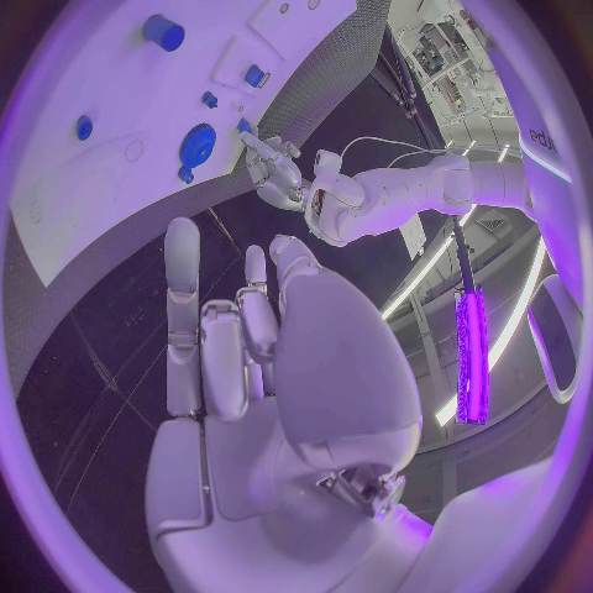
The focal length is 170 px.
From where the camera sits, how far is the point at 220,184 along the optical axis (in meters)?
0.353

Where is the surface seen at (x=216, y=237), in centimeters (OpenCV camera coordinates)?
(-42.6, -26.5, 87.3)

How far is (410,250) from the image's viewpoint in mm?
989

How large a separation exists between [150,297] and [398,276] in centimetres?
147.8

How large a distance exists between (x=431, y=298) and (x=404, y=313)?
0.540 meters

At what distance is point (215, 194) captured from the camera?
0.368m

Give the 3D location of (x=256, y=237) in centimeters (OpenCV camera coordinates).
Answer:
(-22.4, -29.7, 102.8)

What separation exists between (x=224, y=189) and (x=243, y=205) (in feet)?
2.062

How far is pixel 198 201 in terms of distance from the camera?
0.320 m

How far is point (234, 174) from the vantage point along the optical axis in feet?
1.213

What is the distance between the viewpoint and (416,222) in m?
0.939

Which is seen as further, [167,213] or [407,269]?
[407,269]

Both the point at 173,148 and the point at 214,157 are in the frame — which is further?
the point at 214,157

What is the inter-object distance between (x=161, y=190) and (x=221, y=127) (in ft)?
0.411

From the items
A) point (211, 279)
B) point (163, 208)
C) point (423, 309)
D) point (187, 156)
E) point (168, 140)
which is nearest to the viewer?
point (168, 140)

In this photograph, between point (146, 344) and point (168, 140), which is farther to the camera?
point (146, 344)

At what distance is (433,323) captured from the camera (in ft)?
6.054

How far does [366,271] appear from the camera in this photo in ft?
3.520

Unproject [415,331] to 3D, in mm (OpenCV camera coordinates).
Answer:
(1802, 419, 1997)

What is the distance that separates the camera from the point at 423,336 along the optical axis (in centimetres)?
174.2

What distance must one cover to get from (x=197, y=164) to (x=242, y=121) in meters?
0.110

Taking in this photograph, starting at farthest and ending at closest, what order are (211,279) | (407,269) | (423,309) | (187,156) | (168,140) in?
1. (423,309)
2. (407,269)
3. (211,279)
4. (187,156)
5. (168,140)

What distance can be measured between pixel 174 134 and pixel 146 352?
679 millimetres
